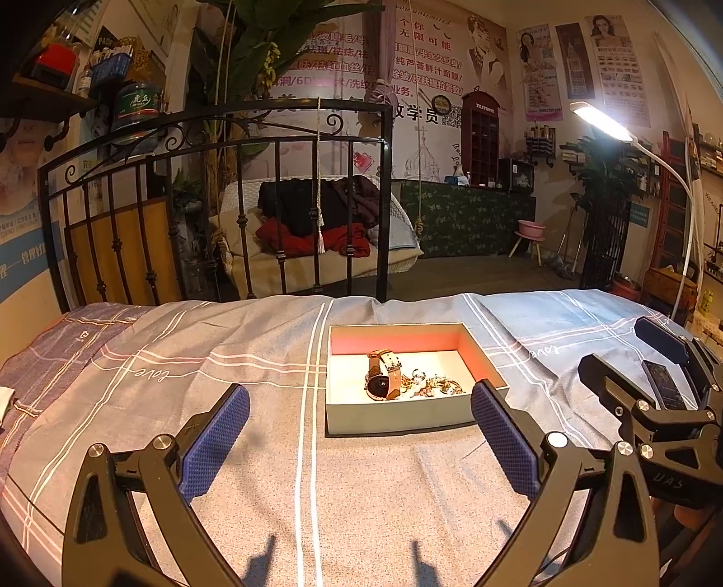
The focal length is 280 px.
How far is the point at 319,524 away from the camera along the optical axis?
166 millimetres

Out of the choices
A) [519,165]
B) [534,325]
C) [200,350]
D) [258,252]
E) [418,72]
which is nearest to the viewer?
[200,350]

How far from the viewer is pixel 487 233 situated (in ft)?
8.67

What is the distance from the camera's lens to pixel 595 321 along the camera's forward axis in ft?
1.51

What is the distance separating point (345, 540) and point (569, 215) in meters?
3.35

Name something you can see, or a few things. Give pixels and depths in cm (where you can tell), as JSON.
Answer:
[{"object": "white gooseneck lamp", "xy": [601, 120]}, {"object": "tan leather strap", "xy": [395, 378], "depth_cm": 29.9}]

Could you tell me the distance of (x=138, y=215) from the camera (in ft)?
1.99

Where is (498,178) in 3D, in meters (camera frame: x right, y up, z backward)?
(1.644, 1.518, -2.794)

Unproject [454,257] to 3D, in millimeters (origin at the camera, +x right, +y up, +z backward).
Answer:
(927, 472, -2632)

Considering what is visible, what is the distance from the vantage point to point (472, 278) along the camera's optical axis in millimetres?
2145

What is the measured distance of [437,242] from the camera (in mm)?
2517

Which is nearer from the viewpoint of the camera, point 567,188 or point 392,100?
point 392,100

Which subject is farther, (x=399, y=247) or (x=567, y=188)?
(x=567, y=188)

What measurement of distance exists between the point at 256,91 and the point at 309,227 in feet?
3.86

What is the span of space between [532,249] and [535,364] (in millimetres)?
2995

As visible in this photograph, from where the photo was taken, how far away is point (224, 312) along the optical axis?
467 millimetres

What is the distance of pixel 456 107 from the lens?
2.42 meters

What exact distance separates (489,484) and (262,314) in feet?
1.41
